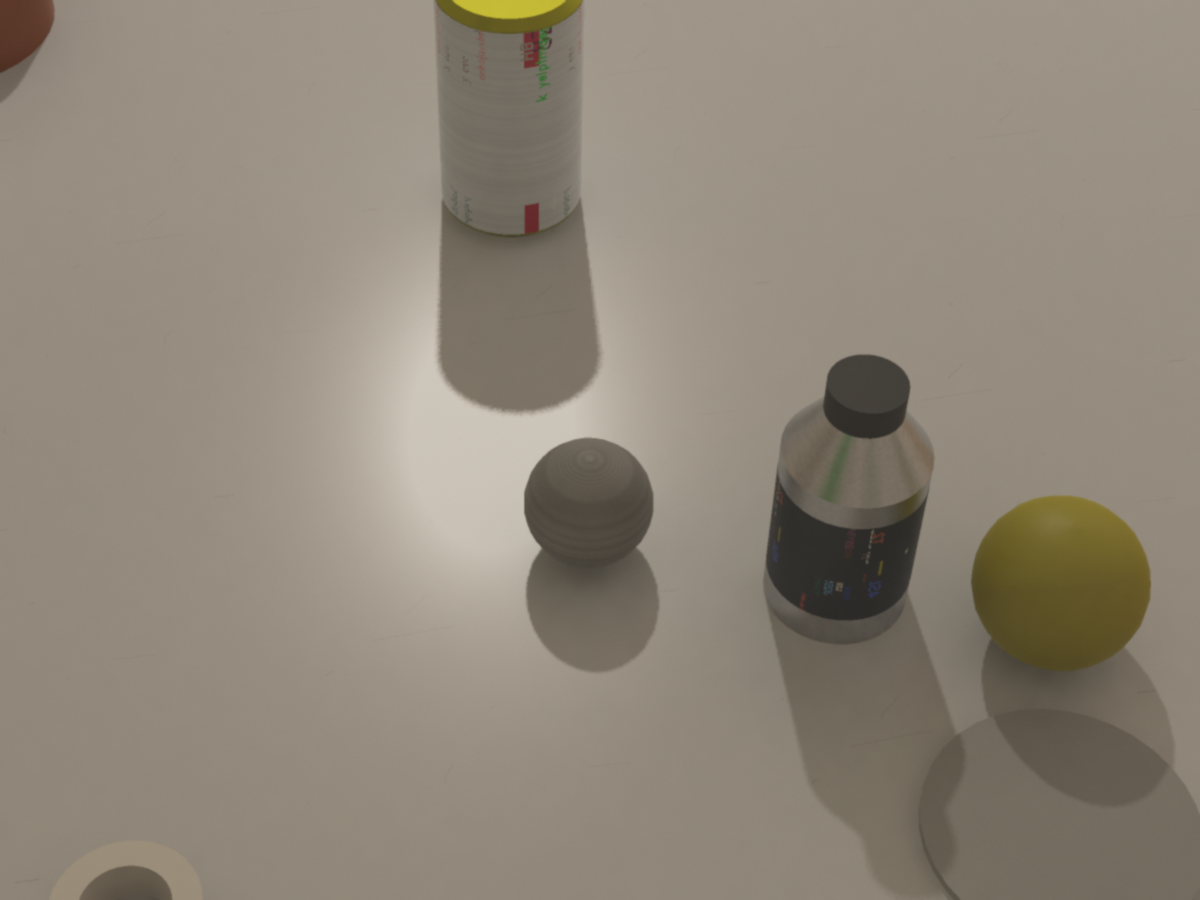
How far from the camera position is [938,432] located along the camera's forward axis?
886 mm

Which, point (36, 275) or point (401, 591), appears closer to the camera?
point (401, 591)

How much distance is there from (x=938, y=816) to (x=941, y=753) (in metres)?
0.028

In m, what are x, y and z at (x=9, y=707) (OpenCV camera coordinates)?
(-0.222, 0.097, 0.777)

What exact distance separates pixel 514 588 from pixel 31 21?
0.432 m

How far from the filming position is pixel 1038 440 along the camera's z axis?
88.4 centimetres

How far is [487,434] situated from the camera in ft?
2.884

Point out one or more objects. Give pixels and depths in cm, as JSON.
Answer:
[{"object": "ball", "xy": [1061, 583], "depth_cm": 75.4}]

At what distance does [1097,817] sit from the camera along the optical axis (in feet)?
2.461

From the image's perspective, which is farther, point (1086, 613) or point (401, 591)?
point (401, 591)

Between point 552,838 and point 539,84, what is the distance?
0.337 m

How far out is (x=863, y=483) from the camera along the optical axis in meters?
0.746

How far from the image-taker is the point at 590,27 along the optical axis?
1.080 meters

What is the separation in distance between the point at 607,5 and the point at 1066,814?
52.9 centimetres

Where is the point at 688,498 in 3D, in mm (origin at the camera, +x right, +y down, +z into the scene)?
(37, 20, 857)

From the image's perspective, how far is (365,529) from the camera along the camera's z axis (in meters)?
0.841

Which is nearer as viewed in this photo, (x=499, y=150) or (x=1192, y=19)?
(x=499, y=150)

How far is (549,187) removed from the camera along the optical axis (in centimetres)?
94.6
